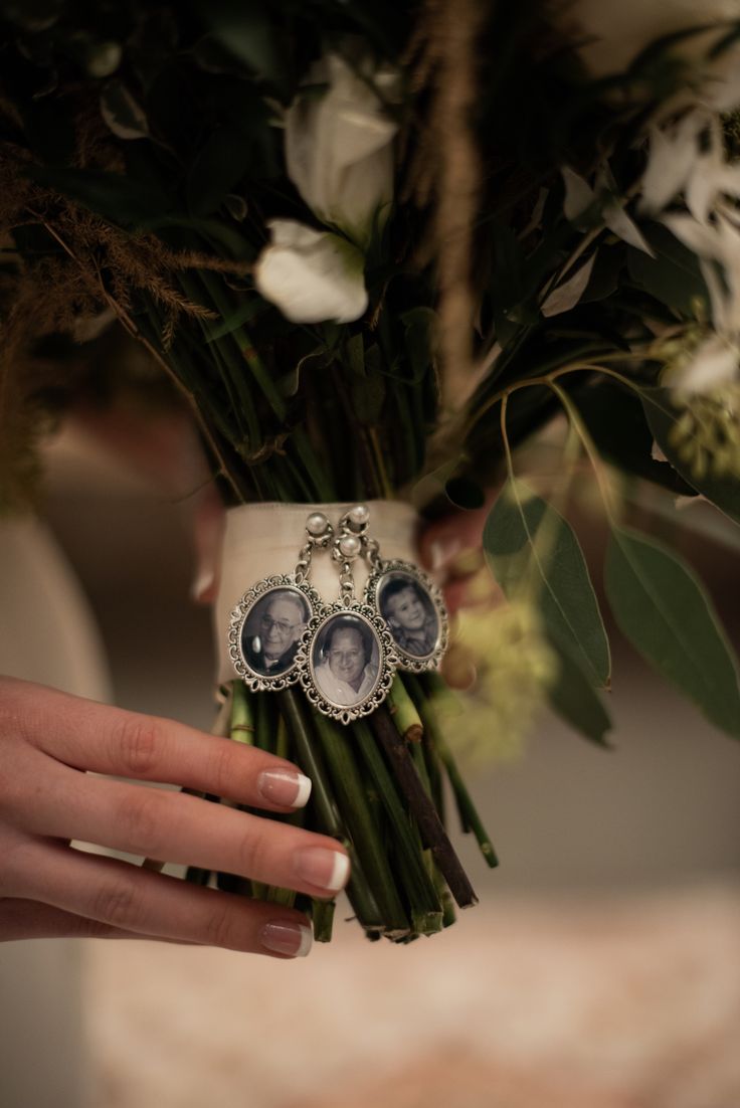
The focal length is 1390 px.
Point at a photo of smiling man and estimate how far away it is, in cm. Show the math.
Pixel: (346, 661)
Edge pixels: (345, 704), (347, 616)
Size in pixels = sqrt((347 - 345)^2 + (704 - 616)^2) = 88 px
True size: about 2.4 cm
Distance from the camera = focal length * true size / size in pixels = 1390 * 2.4 / 88 = 37.9 cm
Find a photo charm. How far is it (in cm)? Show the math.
Pixel: (347, 661)
Edge pixels: (345, 723), (348, 600)
Size in pixels = sqrt((348 - 345)^2 + (723 - 600)^2) = 123 px
True size: about 3.4 cm
Distance from the camera = focal length * true size / size in pixels = 1390 * 3.4 / 123 = 38.4 cm
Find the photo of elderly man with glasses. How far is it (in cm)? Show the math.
Pixel: (274, 631)
Edge pixels: (259, 675), (291, 589)
Size in pixels = sqrt((291 - 259)^2 + (675 - 589)^2) = 92 px
True size: about 2.6 cm
Distance from the camera = focal length * true size / size in pixels = 1390 * 2.6 / 92 = 39.3 cm
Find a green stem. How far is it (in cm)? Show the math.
Pixel: (326, 801)
Edge pixels: (284, 691), (372, 925)
Size in pixels = sqrt((372 - 284)^2 + (925 - 691)^2) = 250 px
True size: about 7.0 cm
Distance from the camera = focal length * true size / size in pixels = 1390 * 7.0 / 250 = 38.9 cm
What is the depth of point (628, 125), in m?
0.361
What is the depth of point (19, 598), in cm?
54.9
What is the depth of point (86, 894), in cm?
38.4
